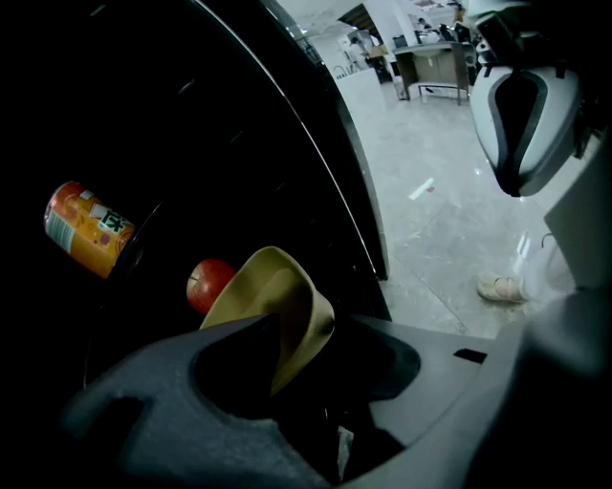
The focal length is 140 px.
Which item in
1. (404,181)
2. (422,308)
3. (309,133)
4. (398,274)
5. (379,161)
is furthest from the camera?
(379,161)

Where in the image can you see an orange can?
[87,228]

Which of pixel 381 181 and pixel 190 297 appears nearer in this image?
pixel 190 297

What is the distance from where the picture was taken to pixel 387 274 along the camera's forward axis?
498mm

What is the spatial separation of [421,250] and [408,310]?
254 millimetres

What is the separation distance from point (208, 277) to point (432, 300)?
650mm

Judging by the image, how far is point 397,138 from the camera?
36.60 inches

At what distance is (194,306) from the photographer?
0.453 ft

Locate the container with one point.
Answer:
(278, 297)

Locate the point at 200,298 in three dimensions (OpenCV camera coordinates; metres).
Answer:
(-0.121, 0.062, 0.138)

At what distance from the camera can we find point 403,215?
63.0cm

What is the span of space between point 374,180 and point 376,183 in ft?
0.118

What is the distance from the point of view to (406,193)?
0.671 metres

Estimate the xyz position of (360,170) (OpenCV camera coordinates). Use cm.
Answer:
(6.9, -9.4, 16.5)

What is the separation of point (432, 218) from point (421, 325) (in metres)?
0.471

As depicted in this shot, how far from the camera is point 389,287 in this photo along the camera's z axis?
517 mm

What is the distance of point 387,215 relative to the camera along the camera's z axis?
2.220ft

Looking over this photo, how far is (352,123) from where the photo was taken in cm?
13.3

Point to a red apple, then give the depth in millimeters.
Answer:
(211, 282), 141 millimeters

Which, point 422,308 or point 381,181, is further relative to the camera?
point 381,181
